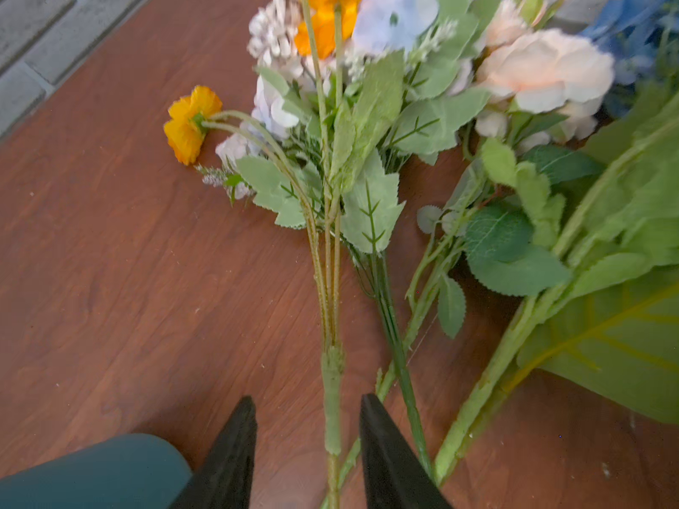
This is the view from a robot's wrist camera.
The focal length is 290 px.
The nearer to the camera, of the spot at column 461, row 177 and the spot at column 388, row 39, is the spot at column 388, row 39.
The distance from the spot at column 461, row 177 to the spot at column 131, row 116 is 33 cm.
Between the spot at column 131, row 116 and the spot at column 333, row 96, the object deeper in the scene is the spot at column 131, row 116.
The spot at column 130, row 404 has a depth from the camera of 19 cm.
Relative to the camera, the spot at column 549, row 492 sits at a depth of 17 cm.
